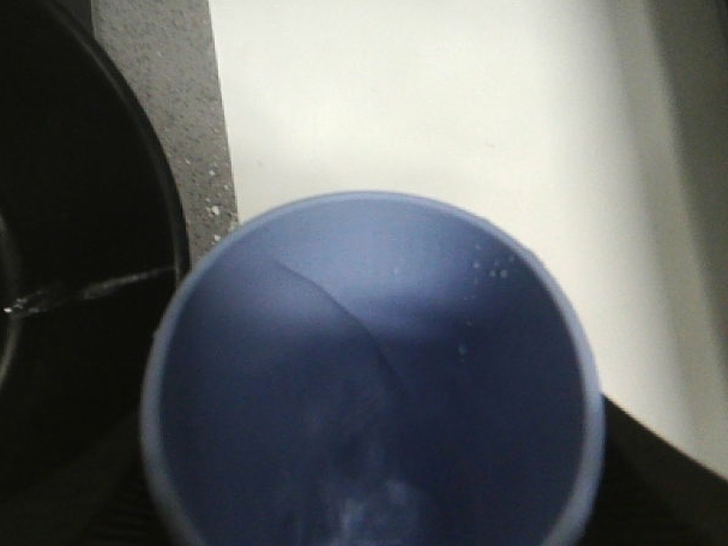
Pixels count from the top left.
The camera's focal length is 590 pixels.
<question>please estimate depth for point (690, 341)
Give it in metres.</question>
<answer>Approximately 0.265 metres.</answer>
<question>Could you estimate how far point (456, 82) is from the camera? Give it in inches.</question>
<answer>About 12.5 inches.</answer>
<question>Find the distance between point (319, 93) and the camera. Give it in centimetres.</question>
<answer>36.8 centimetres from the camera.</answer>
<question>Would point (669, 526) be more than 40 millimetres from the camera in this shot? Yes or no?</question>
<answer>Yes</answer>
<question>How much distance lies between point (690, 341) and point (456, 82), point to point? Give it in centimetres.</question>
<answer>Looks like 17.4 centimetres.</answer>
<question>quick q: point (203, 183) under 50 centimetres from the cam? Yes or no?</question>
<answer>Yes</answer>
